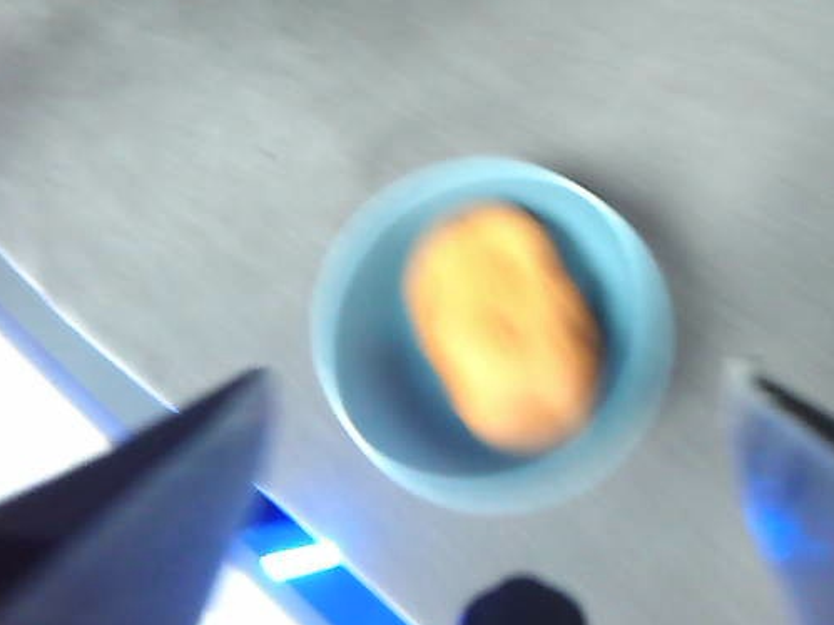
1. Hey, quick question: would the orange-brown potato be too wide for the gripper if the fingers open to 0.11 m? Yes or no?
No.
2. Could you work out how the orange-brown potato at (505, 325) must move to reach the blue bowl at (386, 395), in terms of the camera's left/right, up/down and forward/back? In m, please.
0.045 left, 0.029 down and 0.024 forward
